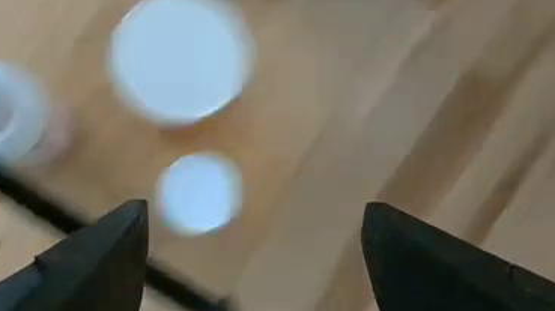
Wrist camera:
Which side of the frame, left or right, is free of the orange bottle near 181,56?

Right.

With x growing to the right, is centre_x minus the small pink bottle near 2,117's x less than zero?

No.

Exchanging the orange bottle near 181,56 with the small pink bottle near 2,117, does the orange bottle near 181,56 travel toward the image's left or right side?

Left.

